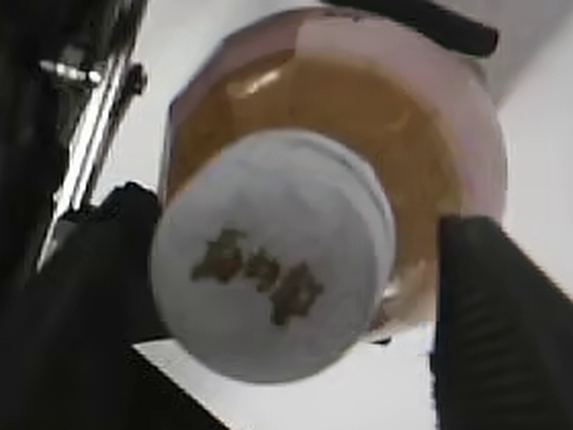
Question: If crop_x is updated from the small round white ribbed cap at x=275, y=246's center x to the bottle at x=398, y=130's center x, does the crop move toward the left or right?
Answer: Right.

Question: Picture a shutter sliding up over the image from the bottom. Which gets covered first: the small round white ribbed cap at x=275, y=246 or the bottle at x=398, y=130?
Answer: The small round white ribbed cap.

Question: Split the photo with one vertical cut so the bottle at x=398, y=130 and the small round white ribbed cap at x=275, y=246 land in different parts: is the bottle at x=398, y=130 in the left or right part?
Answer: Right.

